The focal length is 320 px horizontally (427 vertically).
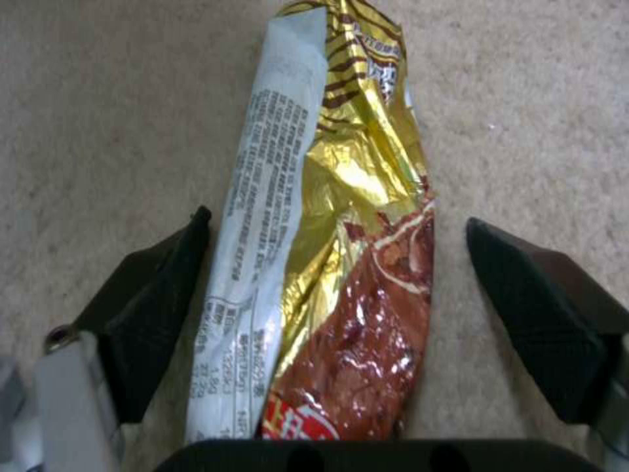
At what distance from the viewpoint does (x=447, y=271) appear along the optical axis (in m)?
0.12

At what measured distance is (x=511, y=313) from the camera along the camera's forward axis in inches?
3.80

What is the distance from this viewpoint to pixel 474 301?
0.11m

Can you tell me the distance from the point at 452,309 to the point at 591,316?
0.04 m

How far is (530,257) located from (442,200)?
3.7 centimetres

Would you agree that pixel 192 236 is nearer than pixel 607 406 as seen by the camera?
No

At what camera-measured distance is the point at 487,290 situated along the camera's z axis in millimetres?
108

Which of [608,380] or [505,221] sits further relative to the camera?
[505,221]

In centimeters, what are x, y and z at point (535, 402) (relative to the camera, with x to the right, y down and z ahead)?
(7.2, 4.0, 10.3)

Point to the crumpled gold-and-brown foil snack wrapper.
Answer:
(341, 250)

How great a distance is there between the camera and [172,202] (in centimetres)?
13.1

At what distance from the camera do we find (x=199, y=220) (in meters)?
0.12

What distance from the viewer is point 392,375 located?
93 mm

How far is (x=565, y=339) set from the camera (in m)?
0.08

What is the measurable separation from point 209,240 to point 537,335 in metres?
0.11

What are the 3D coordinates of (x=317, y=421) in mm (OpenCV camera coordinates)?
(1, 37, 85)
